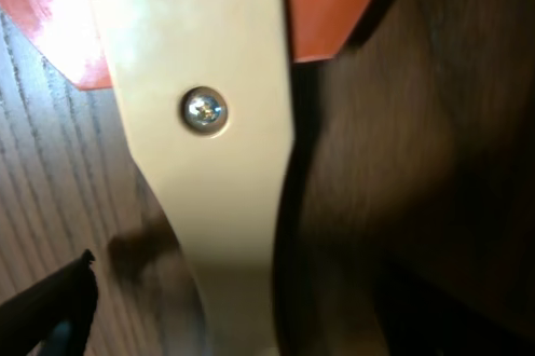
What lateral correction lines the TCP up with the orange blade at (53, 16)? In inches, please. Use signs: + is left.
+1.3
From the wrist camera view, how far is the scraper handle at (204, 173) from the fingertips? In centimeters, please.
4.0
